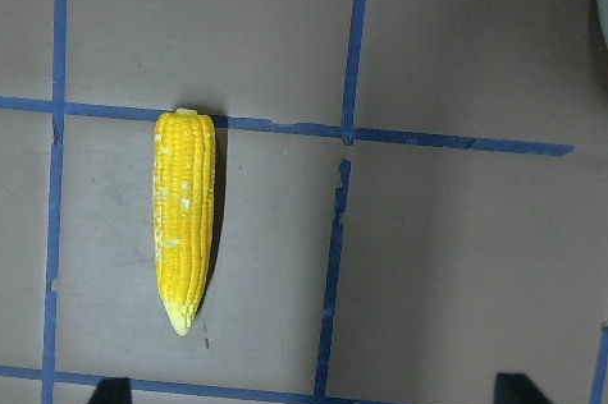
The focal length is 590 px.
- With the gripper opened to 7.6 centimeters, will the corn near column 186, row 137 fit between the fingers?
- Yes.
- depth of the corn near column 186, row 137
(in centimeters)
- Estimated at 46.1 centimeters.
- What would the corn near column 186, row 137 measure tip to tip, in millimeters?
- close to 189 millimeters
